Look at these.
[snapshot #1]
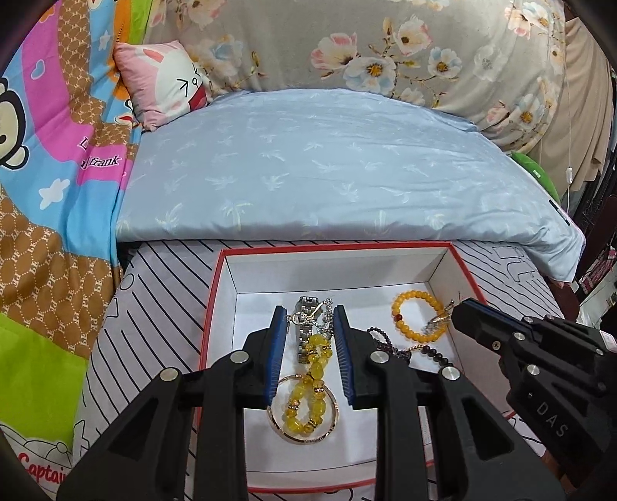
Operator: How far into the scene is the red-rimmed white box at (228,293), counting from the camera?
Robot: ~203 millimetres
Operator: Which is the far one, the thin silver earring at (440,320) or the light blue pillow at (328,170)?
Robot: the light blue pillow
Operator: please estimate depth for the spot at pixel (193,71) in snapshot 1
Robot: ~600 millimetres
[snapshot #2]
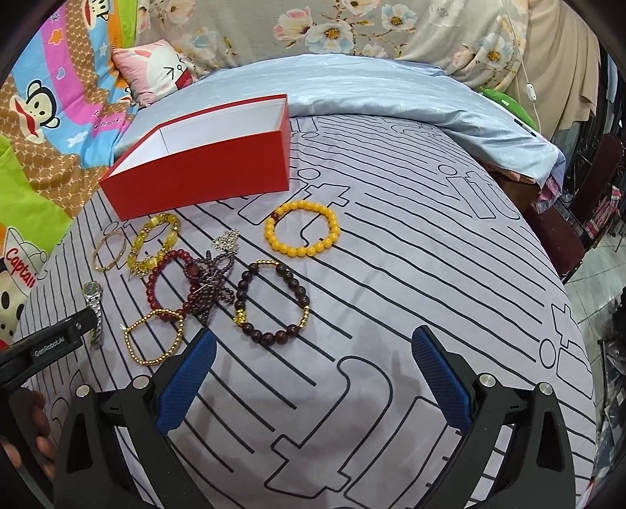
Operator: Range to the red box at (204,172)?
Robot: ~208 millimetres
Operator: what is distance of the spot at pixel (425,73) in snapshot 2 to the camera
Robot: ~776 millimetres
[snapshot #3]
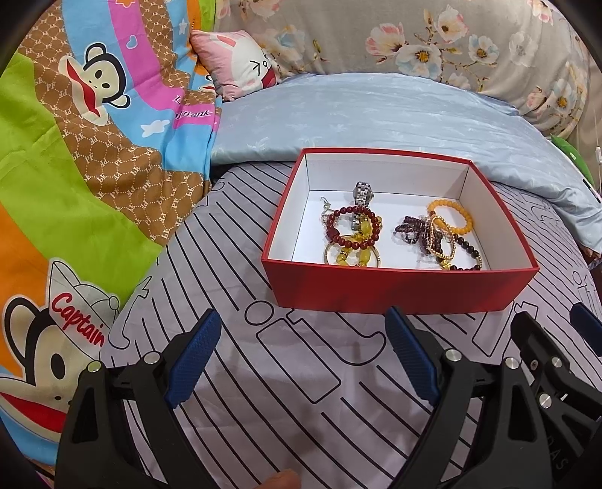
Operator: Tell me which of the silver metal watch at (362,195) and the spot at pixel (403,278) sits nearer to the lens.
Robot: the spot at pixel (403,278)
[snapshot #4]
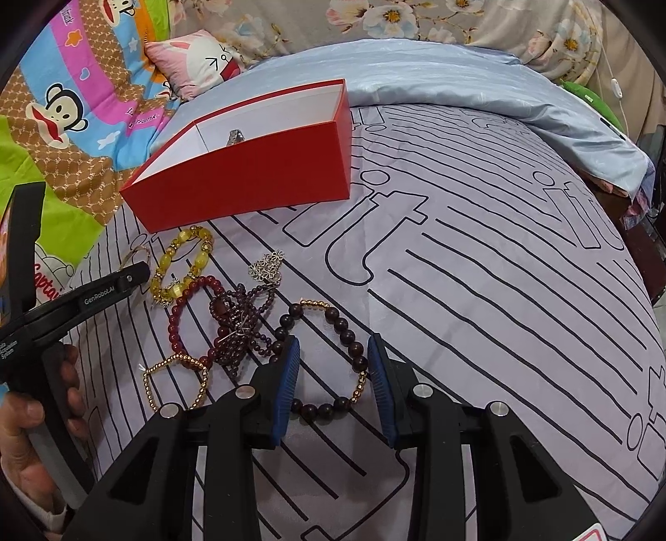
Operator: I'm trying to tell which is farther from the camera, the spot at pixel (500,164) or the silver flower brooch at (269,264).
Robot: the spot at pixel (500,164)
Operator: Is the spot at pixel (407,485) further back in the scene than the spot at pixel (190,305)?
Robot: nope
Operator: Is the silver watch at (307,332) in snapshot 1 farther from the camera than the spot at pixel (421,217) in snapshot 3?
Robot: nope
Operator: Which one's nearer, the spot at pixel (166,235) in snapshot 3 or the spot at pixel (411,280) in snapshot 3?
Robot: the spot at pixel (411,280) in snapshot 3
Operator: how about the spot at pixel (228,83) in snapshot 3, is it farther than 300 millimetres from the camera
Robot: yep
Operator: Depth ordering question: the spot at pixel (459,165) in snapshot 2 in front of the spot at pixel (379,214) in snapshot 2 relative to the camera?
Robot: nope
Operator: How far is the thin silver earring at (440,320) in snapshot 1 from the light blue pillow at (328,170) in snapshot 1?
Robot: ~272 millimetres
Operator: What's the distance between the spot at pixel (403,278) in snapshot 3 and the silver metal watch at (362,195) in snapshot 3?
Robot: ~143 millimetres
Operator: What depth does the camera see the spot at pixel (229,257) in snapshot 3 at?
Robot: ~243 millimetres
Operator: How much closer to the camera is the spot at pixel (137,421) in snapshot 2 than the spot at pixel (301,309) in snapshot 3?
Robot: 151 millimetres
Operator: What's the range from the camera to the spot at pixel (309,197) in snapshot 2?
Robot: ~231 millimetres
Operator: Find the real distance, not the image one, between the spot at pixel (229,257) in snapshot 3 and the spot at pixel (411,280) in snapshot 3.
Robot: ~183 millimetres
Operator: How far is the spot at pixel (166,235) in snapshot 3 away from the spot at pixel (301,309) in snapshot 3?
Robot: ~275 millimetres
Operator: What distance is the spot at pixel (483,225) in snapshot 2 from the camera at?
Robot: ~197 millimetres
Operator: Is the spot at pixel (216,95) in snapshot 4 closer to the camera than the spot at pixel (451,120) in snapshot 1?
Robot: yep
